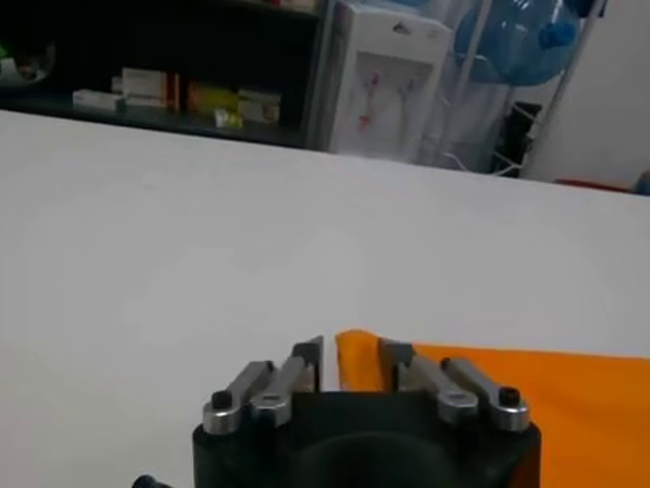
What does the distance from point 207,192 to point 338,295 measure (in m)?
0.15

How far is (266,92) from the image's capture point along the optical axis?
1.53 metres

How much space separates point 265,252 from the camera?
0.30 m

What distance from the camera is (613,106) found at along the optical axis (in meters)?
1.79

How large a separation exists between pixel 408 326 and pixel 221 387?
11.5cm

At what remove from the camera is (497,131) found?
1.77 metres

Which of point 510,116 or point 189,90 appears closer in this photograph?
point 189,90

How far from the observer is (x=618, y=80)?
173.5 cm

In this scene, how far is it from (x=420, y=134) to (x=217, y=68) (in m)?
0.73

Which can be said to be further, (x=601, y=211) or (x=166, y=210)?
(x=601, y=211)

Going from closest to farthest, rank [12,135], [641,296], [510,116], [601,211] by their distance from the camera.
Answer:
1. [641,296]
2. [12,135]
3. [601,211]
4. [510,116]

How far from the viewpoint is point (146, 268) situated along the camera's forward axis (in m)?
0.26

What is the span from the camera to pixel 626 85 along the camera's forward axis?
5.739 ft

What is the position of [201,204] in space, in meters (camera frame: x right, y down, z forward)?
(-0.095, -0.030, 0.337)

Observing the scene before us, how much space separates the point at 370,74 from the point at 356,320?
3.735ft

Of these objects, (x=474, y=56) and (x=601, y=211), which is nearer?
(x=601, y=211)

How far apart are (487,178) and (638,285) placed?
19.2 cm

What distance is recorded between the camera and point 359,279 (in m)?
0.29

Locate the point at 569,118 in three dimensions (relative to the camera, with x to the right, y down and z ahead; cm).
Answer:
(101.2, -51.6, 179.6)

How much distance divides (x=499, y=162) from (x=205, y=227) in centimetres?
162.6

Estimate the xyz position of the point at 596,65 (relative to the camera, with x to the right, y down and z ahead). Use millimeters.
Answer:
(1057, -692, 1692)

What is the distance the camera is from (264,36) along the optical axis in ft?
4.87

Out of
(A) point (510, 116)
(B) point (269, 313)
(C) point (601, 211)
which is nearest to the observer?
(B) point (269, 313)
